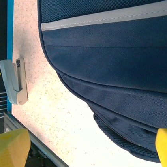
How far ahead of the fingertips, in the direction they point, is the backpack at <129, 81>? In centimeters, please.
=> 4.3 cm
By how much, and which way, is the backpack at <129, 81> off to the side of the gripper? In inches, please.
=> 1.2 in to the right
